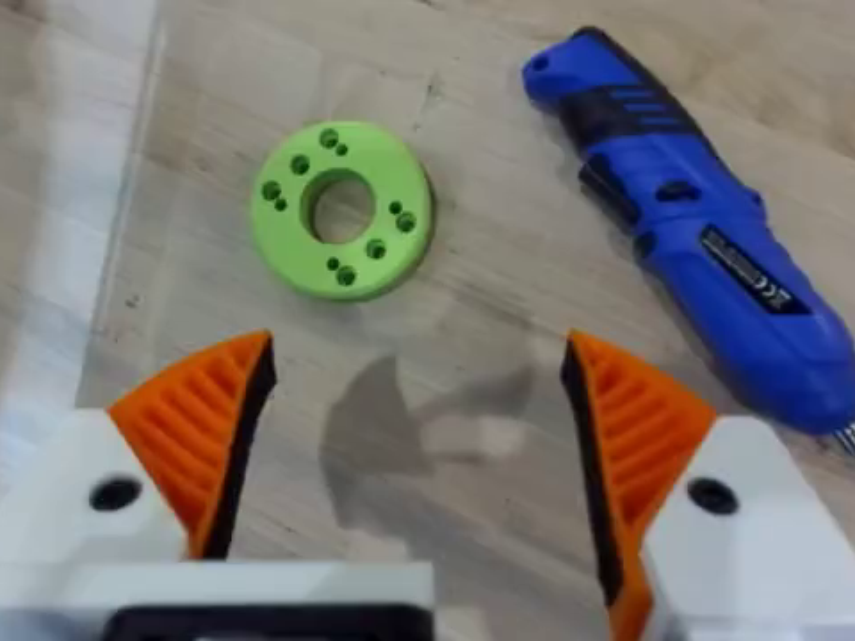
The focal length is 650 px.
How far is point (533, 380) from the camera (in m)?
0.311
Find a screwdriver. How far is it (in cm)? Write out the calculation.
Position in the image: (692, 214)
Edges: (669, 291), (767, 220)
Size in the image = √((767 − 669)² + (291 − 220)²) = 121 px
True size ≈ 4.8 cm
Depth = focal length × true size ÷ size in the image = 650 × 4.8 ÷ 121 = 25.8 cm
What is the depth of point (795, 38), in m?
0.309
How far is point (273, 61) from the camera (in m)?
0.347
